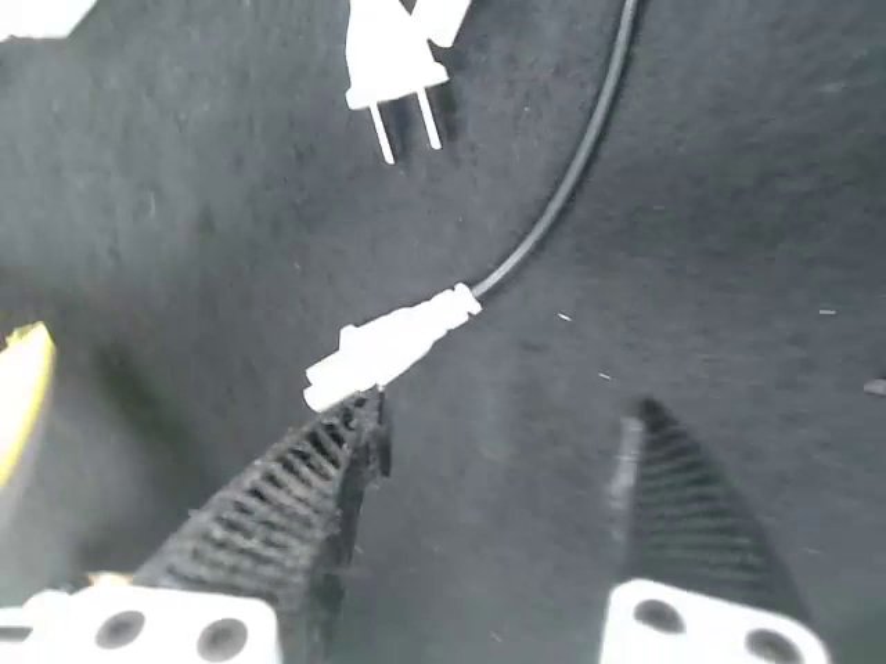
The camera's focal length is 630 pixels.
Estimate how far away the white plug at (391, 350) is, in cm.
19.2
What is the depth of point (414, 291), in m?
0.178
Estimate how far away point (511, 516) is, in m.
0.196
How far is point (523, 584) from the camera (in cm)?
20.4
